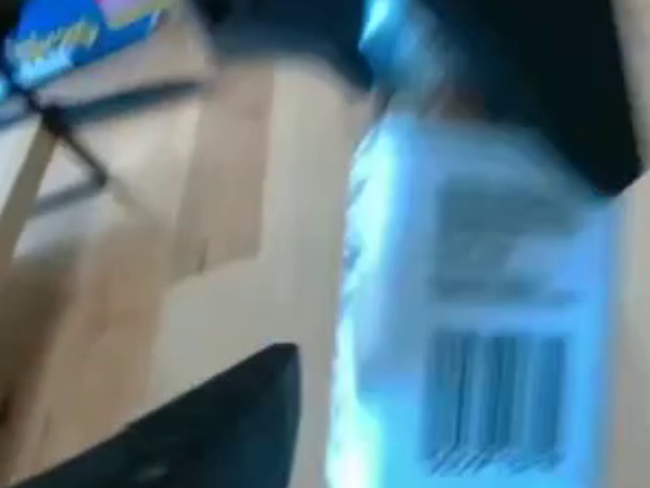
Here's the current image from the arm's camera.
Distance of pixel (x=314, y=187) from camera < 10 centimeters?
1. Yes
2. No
2.
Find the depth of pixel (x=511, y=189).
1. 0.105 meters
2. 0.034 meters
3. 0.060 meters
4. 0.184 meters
1.
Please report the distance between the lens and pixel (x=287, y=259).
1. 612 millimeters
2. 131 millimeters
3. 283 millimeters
3.
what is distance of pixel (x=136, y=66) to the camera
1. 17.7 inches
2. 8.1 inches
1.
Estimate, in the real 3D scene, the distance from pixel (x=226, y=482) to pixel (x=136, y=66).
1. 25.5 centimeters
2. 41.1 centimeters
2.
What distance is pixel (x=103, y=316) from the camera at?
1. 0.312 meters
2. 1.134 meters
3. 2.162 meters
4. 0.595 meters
1.
